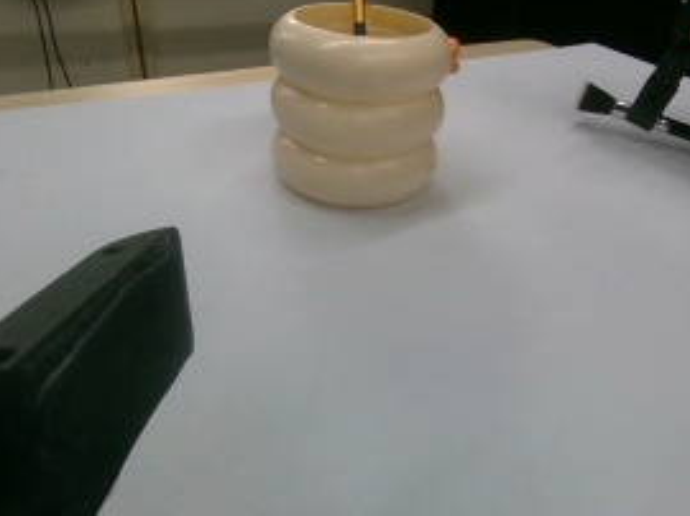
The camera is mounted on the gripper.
Edge to edge, how wide is the cup? (in cm) Return JSON.
Answer: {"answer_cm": 9.6}
